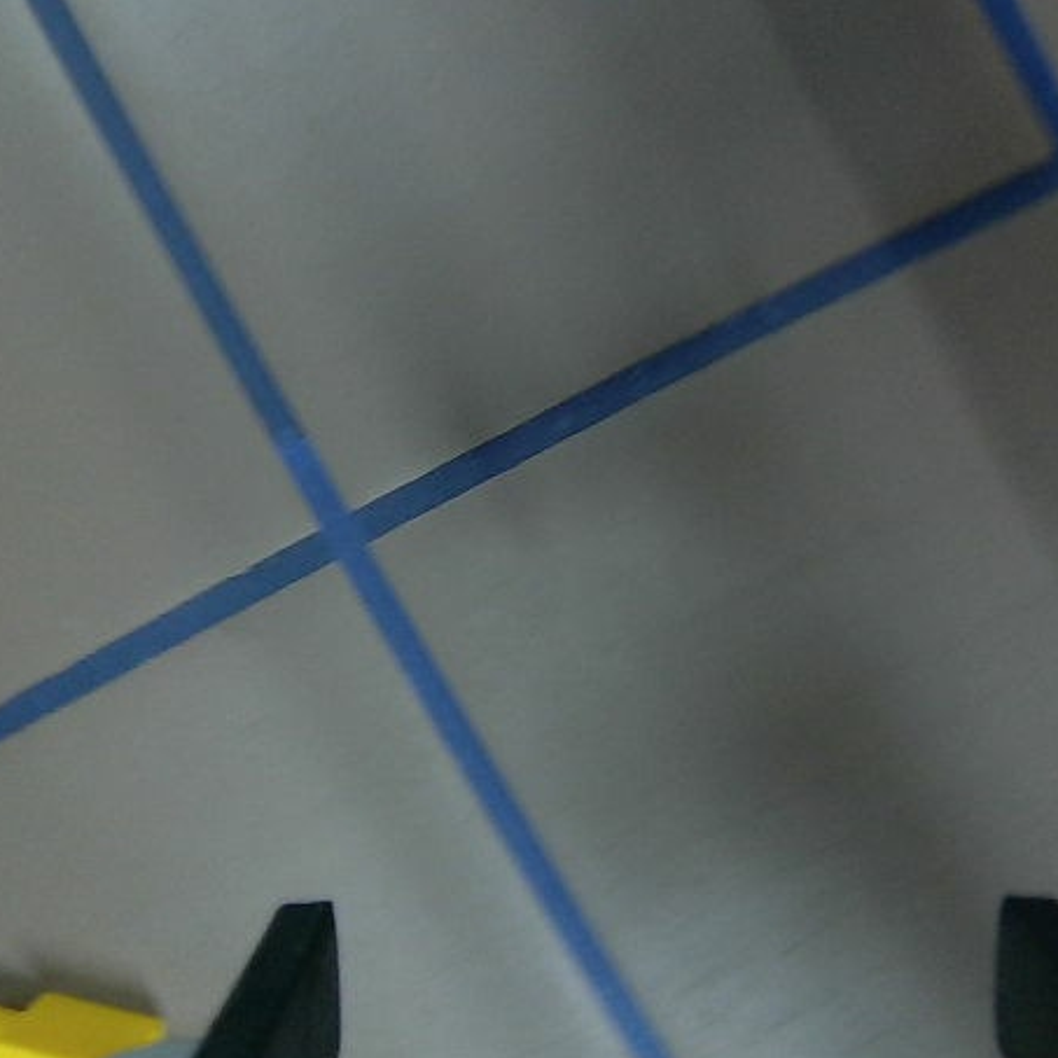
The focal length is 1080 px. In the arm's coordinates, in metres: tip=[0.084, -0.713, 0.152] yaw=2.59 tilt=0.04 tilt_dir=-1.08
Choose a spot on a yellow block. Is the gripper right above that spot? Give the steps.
Yellow block: at (45, 1040)
Spot straight below the gripper: (650, 678)
Gap right in the image: about -0.174 m
Gap up in the image: about -0.099 m
Image right, in the arm's axes = (cos(yaw), sin(yaw)) = (cos(2.59), sin(2.59)) = (-0.852, 0.524)
Image up, in the arm's axes = (-sin(yaw), cos(yaw)) = (-0.524, -0.852)
Move = gap right * image right + gap up * image up = -0.174 * (-0.852, 0.524) + (-0.099) * (-0.524, -0.852) = (0.200, -0.007) m
Target = tip + move = (0.084, -0.713) + (0.200, -0.007) = (0.284, -0.720) m
Length of the move = sqrt(0.200^2 + (-0.007)^2) = 0.200 m
Lined up (within 0.02 m)? 0.200 >= 0.02, so no
